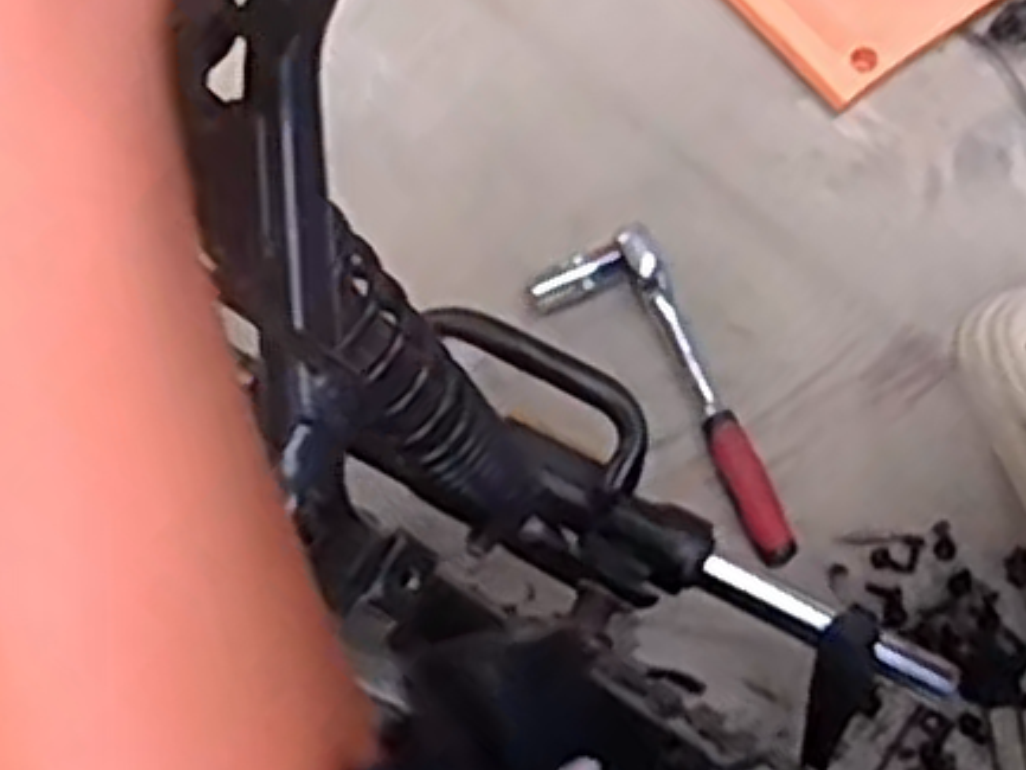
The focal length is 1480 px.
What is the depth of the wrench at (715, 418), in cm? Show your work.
Edges: (549, 272), (799, 550)
True size across the view ≈ 24.4 cm
Size in the image = √((799 − 549)² + (550 − 272)²) = 374 px
Distance = focal length × true size ÷ size in the image = 1480 × 24.4 ÷ 374 = 96.6 cm
